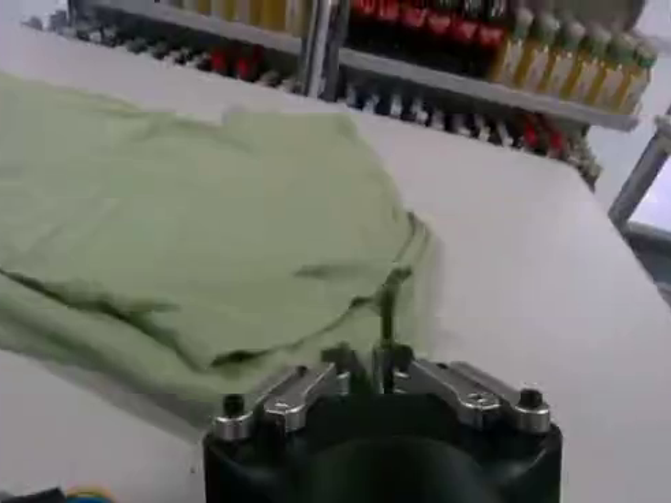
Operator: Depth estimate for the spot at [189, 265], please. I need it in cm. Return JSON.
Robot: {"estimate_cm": 32.3}
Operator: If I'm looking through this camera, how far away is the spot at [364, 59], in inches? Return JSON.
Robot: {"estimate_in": 50.6}
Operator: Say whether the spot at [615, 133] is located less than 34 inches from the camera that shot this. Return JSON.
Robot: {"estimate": false}
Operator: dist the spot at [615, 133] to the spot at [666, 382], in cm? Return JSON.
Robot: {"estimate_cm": 186.6}
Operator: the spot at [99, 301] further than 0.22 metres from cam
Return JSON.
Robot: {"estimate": true}
